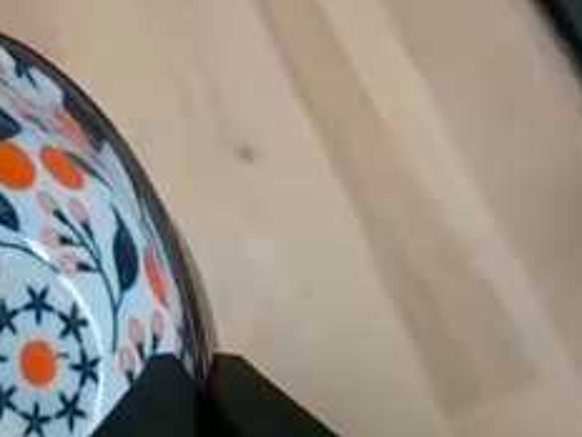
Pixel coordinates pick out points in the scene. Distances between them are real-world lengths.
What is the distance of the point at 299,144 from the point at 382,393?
109 mm

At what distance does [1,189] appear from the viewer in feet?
0.484

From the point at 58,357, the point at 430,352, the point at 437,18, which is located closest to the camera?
the point at 58,357

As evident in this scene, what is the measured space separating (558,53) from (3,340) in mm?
270

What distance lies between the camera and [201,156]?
365 millimetres

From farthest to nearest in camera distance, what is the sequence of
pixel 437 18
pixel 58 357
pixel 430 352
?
1. pixel 437 18
2. pixel 430 352
3. pixel 58 357

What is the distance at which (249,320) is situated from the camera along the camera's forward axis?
339 mm

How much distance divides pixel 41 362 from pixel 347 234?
0.209 metres

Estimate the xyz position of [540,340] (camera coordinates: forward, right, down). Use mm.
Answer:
(319, 88, 45)

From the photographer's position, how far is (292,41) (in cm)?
37.3

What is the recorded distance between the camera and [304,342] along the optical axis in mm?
332

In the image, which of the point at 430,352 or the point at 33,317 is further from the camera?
the point at 430,352

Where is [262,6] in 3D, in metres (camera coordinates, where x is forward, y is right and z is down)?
(0.382, -0.015, -0.097)

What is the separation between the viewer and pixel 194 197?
0.359 meters

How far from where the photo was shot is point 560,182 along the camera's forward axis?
0.336 meters

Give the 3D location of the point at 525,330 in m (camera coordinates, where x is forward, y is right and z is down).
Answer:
(0.321, 0.084, 0.042)

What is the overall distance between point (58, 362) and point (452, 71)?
0.824 feet

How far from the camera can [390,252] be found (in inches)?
13.29

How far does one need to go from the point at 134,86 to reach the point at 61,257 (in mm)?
246

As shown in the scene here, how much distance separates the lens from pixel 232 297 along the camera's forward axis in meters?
0.343

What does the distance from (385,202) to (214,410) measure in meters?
0.260

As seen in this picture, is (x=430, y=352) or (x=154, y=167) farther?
(x=154, y=167)

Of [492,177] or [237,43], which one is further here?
[237,43]
